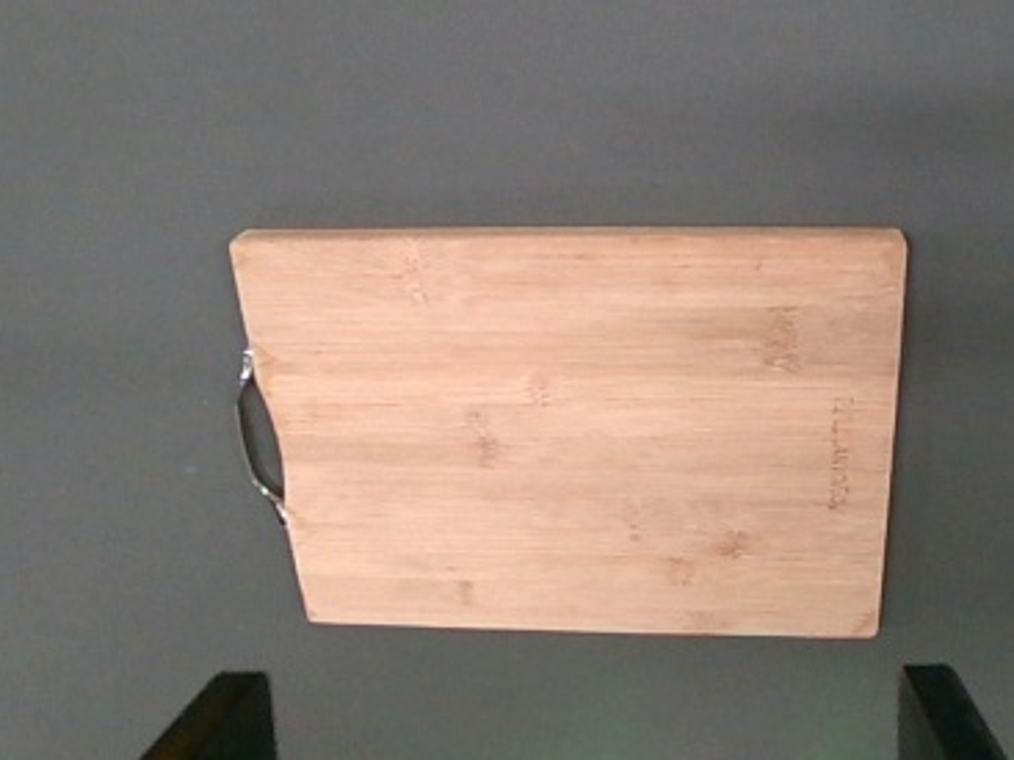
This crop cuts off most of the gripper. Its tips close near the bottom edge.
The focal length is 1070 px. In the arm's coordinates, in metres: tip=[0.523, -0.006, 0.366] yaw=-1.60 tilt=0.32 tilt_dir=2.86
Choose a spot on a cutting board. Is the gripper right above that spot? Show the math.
Cutting board: pixel (573, 429)
Going straight down, the gripper lands at: (698, 156)
Offset right in the picture ~ -0.065 m
Offset up in the picture ~ -0.143 m
Picture right, in the arm's axes = (cos(yaw), sin(yaw)) = (cos(-1.60), sin(-1.60)) = (-0.029, -1.000)
Picture up, in the arm's axes = (-sin(yaw), cos(yaw)) = (1.000, -0.029)
Move = offset right * picture right + offset up * picture up = -0.065 * (-0.029, -1.000) + (-0.143) * (1.000, -0.029) = (-0.141, 0.069) m
Target = tip + move = (0.523, -0.006) + (-0.141, 0.069) = (0.382, 0.063) m
Length of the move = sqrt((-0.141)**2 + 0.069**2) = 0.157 m
Lined up (within 0.02 m)? 0.157 >= 0.02, so no
